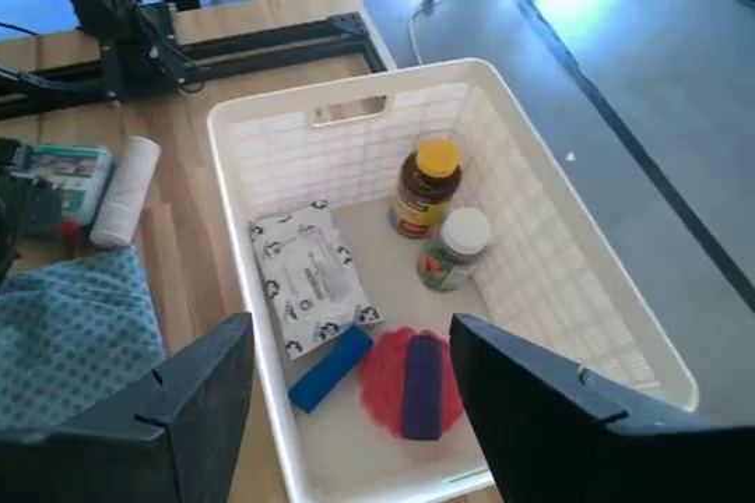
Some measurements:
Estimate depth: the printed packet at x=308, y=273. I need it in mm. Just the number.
539
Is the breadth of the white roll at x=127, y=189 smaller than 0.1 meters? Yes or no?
yes
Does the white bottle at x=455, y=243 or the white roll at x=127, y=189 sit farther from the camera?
white roll
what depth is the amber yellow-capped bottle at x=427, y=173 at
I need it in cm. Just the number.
53.3
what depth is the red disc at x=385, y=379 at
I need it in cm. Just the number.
50.6
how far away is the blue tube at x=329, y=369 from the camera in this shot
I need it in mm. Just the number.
514
